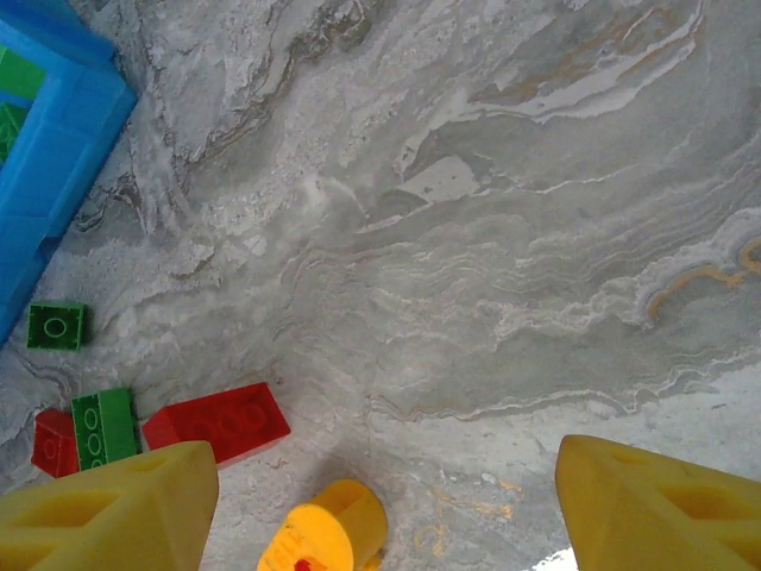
**Which edge of the image, right or left, is the red lego at column 241, row 419 closer to than the gripper is?
[A] right
[B] left**
B

**From the camera's view, the stray green brick at column 104, row 421 is not on which side of the red lego at column 241, row 419: left or right?
[A] left
[B] right**
B

**Is the stray green brick at column 104, row 421 closer to the image's right edge than to its left edge?
[A] no
[B] yes**
A

